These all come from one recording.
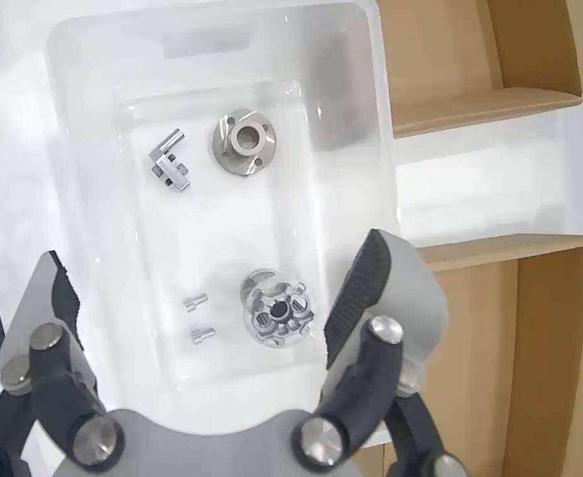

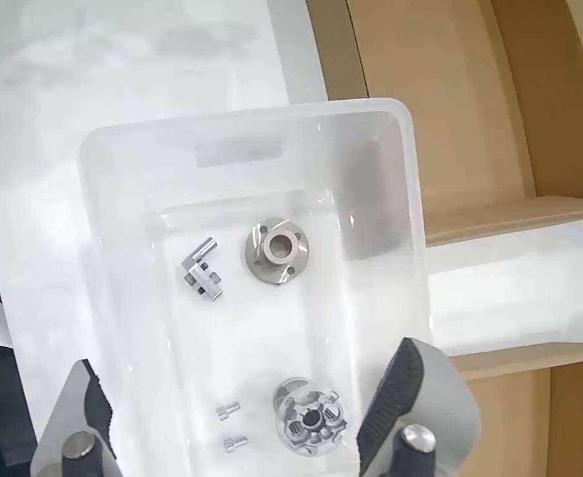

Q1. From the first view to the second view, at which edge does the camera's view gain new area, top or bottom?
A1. top

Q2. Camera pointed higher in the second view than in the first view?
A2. yes

